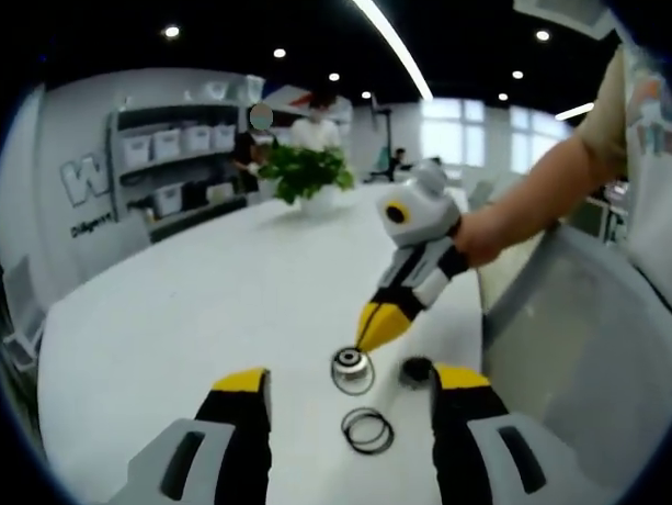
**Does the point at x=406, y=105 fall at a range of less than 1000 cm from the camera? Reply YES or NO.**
YES

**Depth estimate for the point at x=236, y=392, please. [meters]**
0.079 m

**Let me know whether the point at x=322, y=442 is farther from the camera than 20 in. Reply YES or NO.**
NO

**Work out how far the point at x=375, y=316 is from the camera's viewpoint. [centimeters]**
19.6 cm

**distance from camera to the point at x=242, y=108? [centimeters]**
200.3 cm

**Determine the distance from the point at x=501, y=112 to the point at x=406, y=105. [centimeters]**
212.0 cm

